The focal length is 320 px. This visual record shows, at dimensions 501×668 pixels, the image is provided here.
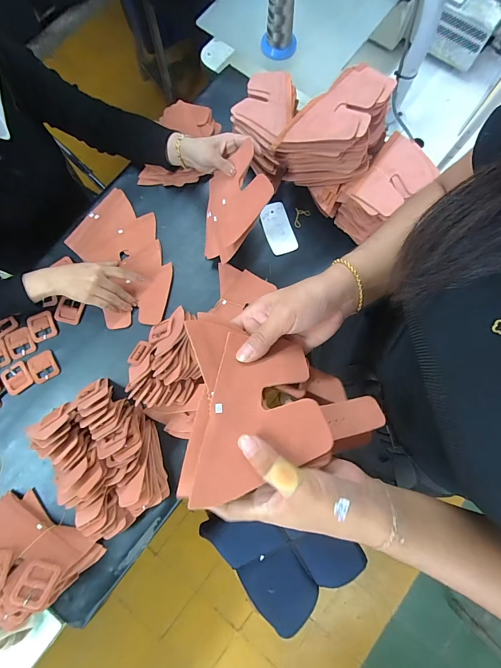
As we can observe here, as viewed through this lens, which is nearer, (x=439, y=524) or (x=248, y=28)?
(x=439, y=524)

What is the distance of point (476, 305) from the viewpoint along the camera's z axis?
8.37 inches

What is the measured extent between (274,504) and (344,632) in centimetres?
131.0

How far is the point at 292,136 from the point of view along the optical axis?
0.496 meters

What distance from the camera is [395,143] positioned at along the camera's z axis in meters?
0.538

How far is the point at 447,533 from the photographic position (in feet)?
0.821

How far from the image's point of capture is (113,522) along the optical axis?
496mm

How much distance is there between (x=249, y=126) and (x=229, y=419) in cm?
54.0

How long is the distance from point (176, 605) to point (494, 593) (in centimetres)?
128.2

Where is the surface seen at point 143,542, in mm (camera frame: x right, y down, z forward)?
(-179, 348, 526)

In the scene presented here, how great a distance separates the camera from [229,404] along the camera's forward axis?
26.6 cm

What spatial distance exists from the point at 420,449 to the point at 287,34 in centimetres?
74.9

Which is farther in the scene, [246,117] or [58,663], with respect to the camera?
[58,663]

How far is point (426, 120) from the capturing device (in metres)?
0.706

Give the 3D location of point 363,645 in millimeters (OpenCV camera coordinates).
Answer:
(400, 1098, 1111)

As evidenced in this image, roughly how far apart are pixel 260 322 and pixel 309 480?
0.466 feet

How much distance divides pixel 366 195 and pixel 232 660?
1.523 metres

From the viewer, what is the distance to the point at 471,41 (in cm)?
65.4

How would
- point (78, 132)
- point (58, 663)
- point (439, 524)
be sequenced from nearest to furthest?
point (439, 524), point (78, 132), point (58, 663)

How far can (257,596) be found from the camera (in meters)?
0.675

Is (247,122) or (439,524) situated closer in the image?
(439,524)

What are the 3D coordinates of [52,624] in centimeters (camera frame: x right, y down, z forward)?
(-31.0, 45.5, 49.5)

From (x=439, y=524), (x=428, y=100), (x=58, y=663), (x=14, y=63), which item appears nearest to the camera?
(x=439, y=524)
